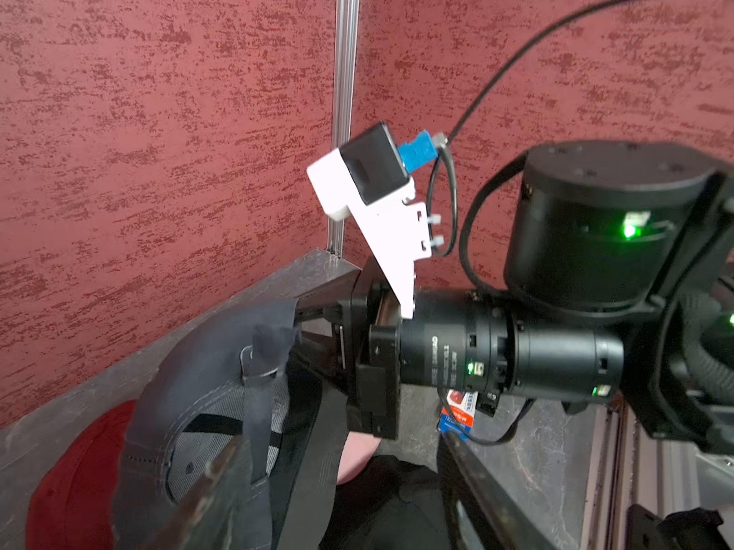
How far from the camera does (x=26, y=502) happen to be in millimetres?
357

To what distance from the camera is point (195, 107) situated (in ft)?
1.539

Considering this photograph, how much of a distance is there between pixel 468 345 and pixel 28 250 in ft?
1.783

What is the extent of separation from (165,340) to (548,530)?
0.673 meters

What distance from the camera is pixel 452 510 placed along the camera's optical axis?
8.3 cm

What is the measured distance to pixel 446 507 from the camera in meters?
0.087

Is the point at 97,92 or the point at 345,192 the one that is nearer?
the point at 345,192

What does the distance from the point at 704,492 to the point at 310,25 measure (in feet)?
3.178

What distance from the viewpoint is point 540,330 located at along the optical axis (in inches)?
6.36

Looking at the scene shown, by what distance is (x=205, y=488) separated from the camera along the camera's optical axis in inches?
2.57

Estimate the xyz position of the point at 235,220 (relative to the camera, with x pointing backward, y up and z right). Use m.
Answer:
(-0.617, 0.105, -0.274)

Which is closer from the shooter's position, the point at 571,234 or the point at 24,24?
the point at 571,234

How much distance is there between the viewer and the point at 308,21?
22.94 inches

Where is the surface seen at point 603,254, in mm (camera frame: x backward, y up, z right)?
(-127, 8, 91)

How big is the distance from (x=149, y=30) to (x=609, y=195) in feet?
1.765

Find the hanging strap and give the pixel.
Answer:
(260, 418)

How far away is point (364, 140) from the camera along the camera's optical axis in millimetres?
146

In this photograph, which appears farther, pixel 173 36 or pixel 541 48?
pixel 541 48
